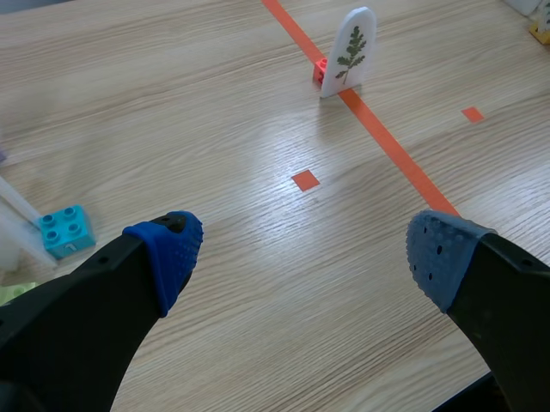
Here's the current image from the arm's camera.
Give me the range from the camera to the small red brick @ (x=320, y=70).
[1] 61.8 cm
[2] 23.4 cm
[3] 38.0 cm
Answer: [3]
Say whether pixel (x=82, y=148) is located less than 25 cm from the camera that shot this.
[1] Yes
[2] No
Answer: [2]
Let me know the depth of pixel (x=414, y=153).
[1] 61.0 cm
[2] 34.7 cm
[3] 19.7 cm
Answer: [2]
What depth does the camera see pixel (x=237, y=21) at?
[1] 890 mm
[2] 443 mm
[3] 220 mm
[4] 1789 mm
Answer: [2]
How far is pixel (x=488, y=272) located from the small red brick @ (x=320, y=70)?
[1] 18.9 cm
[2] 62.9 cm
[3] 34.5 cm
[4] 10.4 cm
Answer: [3]
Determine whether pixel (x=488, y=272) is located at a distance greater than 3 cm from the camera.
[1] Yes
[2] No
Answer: [1]
